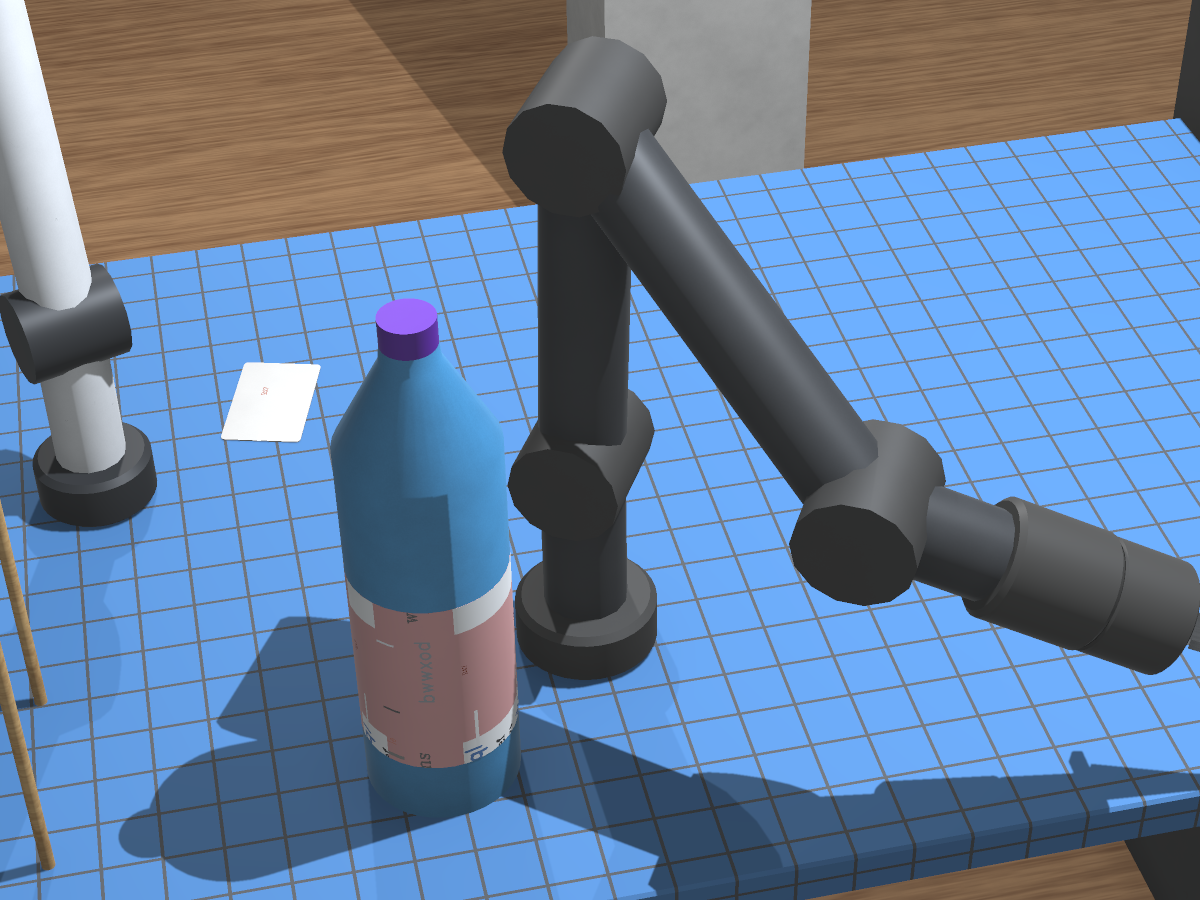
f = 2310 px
**Distance of the bottle @ (428, 575) from the lens? Spell it out.**
One hundred seventeen centimetres.

**Distance of point (506, 448) from the lens? Spell it out.**
One hundred fifty-four centimetres.

**Distance of point (1047, 515) from the lens? Spell it out.**
One hundred seventeen centimetres.

